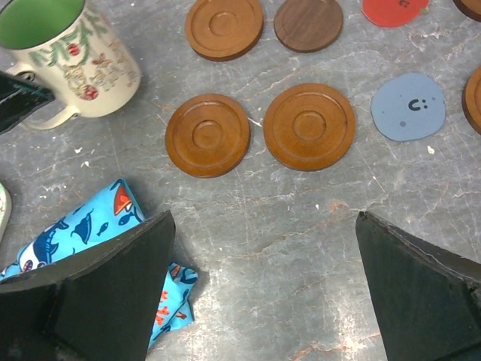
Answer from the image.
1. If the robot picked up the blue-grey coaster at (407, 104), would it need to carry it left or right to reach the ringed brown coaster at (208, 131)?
Left.
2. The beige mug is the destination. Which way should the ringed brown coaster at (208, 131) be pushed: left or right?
Left.
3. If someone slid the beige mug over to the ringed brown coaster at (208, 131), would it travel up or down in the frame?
Down.
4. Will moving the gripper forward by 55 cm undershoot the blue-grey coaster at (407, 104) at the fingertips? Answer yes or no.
No.
